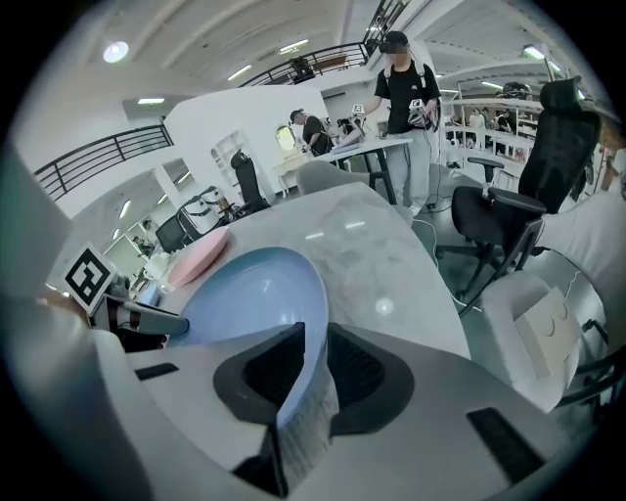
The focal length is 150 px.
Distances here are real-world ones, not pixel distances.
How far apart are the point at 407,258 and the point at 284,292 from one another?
164 mm

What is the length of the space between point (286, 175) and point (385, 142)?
2940 mm

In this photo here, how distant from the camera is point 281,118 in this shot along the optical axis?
8.348 ft

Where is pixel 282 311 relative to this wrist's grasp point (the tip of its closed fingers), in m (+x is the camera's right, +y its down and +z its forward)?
(-0.034, 0.020, 0.065)

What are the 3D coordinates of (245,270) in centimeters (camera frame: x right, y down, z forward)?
(-12.2, 3.1, 23.9)

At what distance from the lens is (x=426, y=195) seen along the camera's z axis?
1.171 metres

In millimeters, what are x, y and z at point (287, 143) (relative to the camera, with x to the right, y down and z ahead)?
(-652, -2458, 2858)

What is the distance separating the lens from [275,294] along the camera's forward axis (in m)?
0.195

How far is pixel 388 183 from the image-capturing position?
0.740 m

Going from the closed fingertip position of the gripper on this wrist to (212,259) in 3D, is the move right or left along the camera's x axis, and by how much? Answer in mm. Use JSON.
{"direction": "left", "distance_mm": 259}

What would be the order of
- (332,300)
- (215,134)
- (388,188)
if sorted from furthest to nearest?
(215,134) → (388,188) → (332,300)

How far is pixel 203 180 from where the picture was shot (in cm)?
316.7

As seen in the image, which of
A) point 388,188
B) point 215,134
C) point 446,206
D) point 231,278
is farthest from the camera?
point 215,134

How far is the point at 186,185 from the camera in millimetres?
3276

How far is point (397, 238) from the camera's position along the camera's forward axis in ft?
0.643

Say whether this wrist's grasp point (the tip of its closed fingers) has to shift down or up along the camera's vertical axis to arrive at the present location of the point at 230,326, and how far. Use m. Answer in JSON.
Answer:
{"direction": "down", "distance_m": 0.047}

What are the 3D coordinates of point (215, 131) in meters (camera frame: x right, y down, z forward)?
(-2.370, -2.856, 2.505)

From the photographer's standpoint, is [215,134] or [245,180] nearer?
[245,180]

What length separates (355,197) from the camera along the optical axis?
335 millimetres

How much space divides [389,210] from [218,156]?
4.273 m

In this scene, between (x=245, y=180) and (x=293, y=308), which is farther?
(x=245, y=180)

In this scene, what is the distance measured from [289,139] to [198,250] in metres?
3.471

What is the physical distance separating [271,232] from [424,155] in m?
1.349

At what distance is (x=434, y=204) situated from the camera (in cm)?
140.4

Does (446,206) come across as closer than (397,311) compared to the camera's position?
No

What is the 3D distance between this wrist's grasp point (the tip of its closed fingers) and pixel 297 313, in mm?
59

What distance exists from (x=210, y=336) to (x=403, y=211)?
966 millimetres
